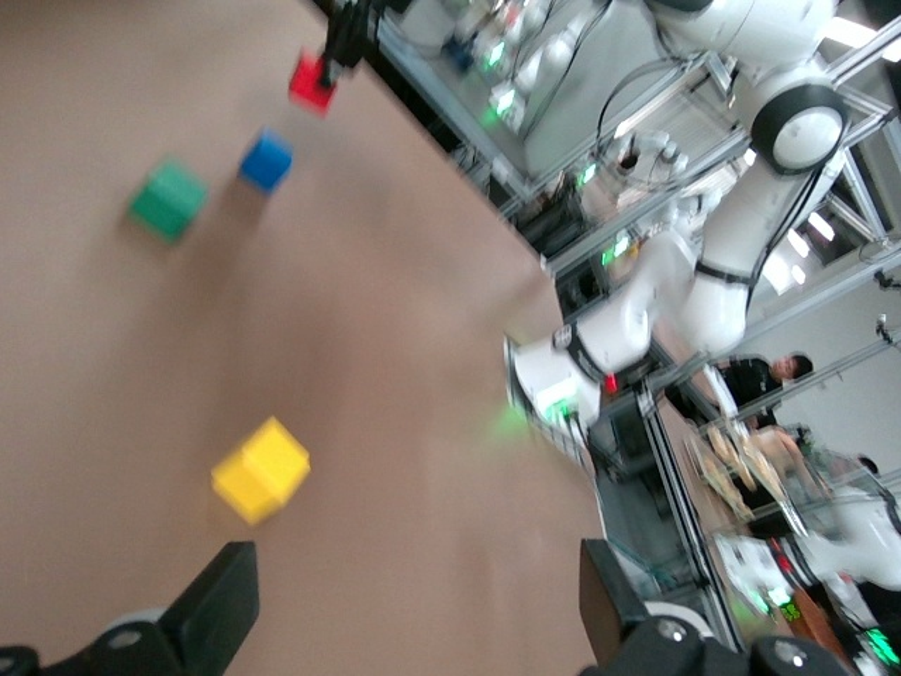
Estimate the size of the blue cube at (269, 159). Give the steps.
True size ~ 6.9 cm
Opposite edges: (254, 183), (282, 140)
Size in pixels = sqrt((282 - 254)**2 + (183 - 140)**2) = 51 px
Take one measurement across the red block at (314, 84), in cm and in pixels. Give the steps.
True size ~ 5.8 cm
Opposite edges: (292, 75), (332, 92)
Size in pixels = sqrt((332 - 292)**2 + (92 - 75)**2) = 43 px
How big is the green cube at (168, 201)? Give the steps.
True size ~ 7.5 cm
Opposite edges: (148, 228), (191, 171)
Size in pixels = sqrt((191 - 148)**2 + (228 - 171)**2) = 71 px
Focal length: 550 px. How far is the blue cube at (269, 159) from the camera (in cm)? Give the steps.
Distance = focal length * true size / size in pixels = 550 * 6.9 / 51 = 74.4 cm
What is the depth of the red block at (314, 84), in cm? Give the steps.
Distance = focal length * true size / size in pixels = 550 * 5.8 / 43 = 74.2 cm
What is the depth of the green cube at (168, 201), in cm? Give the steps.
Distance = focal length * true size / size in pixels = 550 * 7.5 / 71 = 58.1 cm
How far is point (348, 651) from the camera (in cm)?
46.8
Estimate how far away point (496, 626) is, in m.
0.630
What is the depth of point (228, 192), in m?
0.692
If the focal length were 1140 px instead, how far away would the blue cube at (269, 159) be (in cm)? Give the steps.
Distance = focal length * true size / size in pixels = 1140 * 6.9 / 51 = 154.2 cm
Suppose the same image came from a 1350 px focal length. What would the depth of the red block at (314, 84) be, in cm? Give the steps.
Distance = focal length * true size / size in pixels = 1350 * 5.8 / 43 = 182.1 cm
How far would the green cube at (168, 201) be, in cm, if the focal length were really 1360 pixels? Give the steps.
Distance = focal length * true size / size in pixels = 1360 * 7.5 / 71 = 143.7 cm
